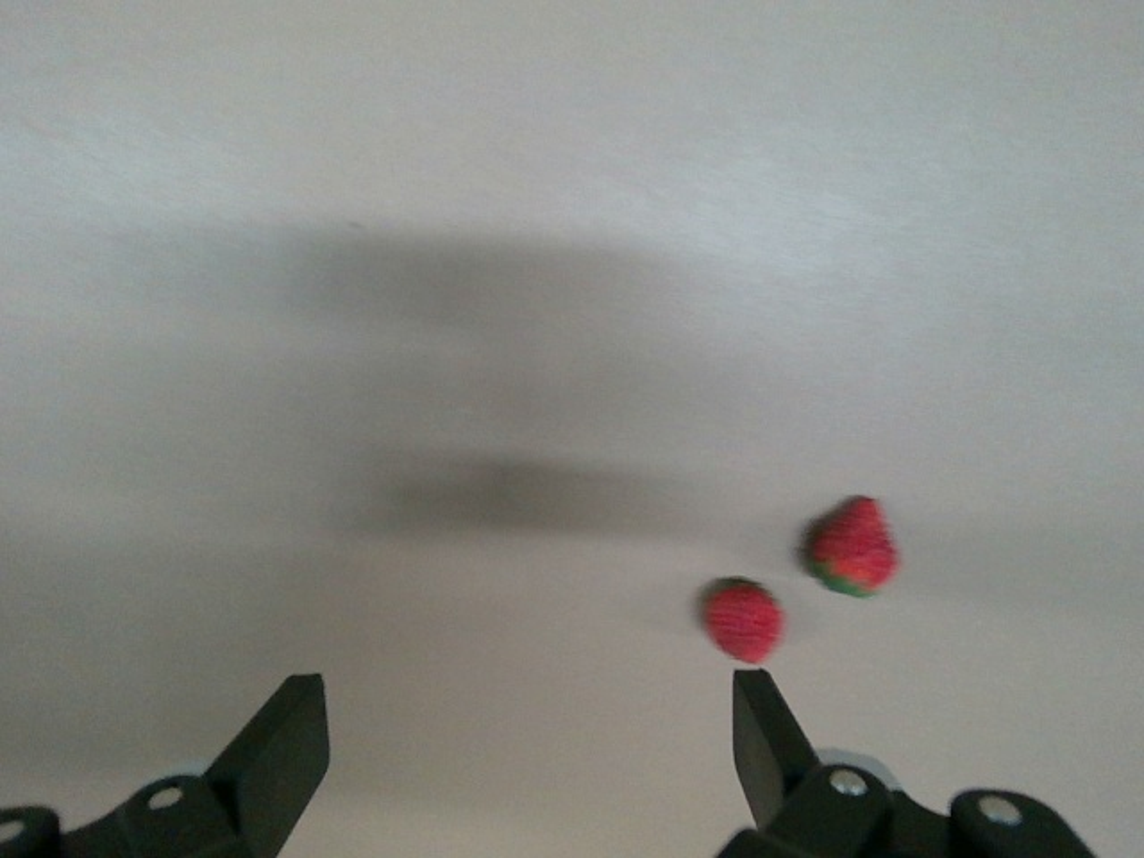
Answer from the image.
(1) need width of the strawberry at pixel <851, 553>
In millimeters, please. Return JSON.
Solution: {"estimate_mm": 32}
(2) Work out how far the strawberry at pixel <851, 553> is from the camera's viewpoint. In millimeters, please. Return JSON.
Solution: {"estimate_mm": 264}
